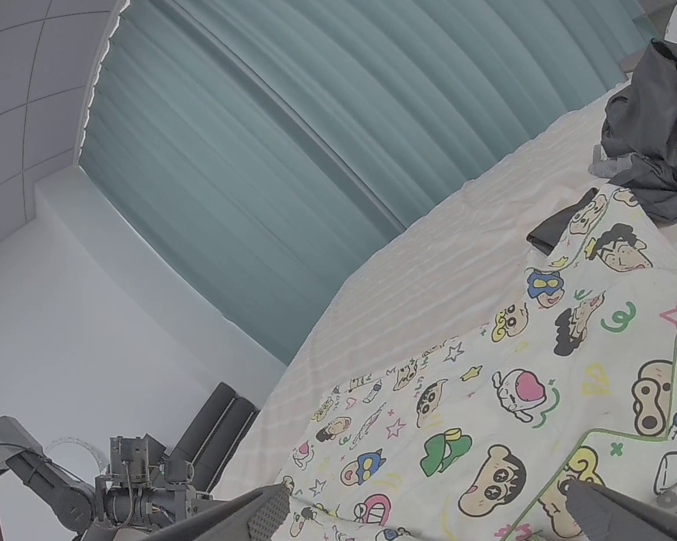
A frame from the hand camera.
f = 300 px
Along the camera's viewing axis, the spot at pixel column 250, row 227 is 78 inches out.
Measured from the camera, the spot at pixel column 583, row 255 is 8 inches away.
From the viewpoint of this photo, the spot at pixel column 612, row 382 is 4 inches away.
Looking through the camera, the spot at pixel column 527, row 114 is about 43 inches away.
A straight line from the spot at pixel column 250, row 227 to the spot at pixel column 612, row 382 would be 80 inches long.
The vector from the spot at pixel column 558, row 206 to the spot at pixel column 583, row 255 has a length of 8 inches.
The Euclidean distance from the spot at pixel column 527, row 114 to the spot at pixel column 306, row 409 measures 56 inches.
From the viewpoint of this photo, the spot at pixel column 308, row 158 is 64 inches away.
